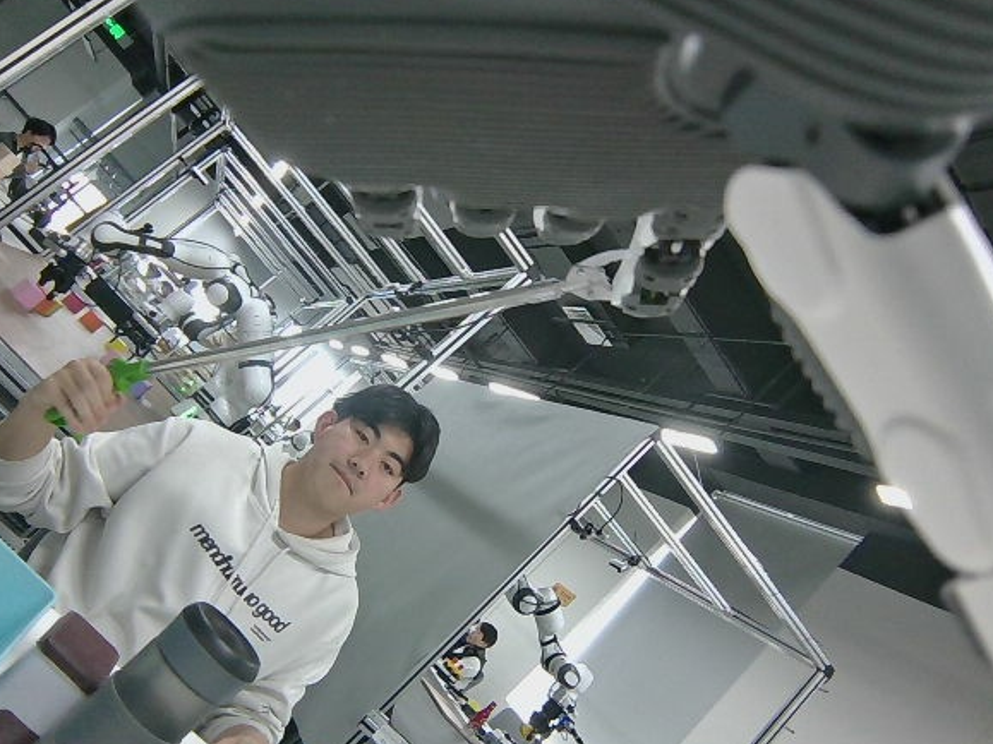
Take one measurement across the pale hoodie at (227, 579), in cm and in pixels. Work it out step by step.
Physical size ≈ 57.7 cm
Edge pixels: (70, 439), (328, 669)
Size in pixels = sqrt((328 - 70)^2 + (669 - 439)^2) = 346 px
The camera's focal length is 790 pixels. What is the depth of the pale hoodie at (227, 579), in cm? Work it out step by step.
Distance = focal length * physical size / size in pixels = 790 * 57.7 / 346 = 131.7 cm
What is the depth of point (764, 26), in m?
0.065
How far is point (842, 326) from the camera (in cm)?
8.3
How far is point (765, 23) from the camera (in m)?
0.065
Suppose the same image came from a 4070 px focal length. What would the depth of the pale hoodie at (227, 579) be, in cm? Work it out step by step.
Distance = focal length * physical size / size in pixels = 4070 * 57.7 / 346 = 678.7 cm
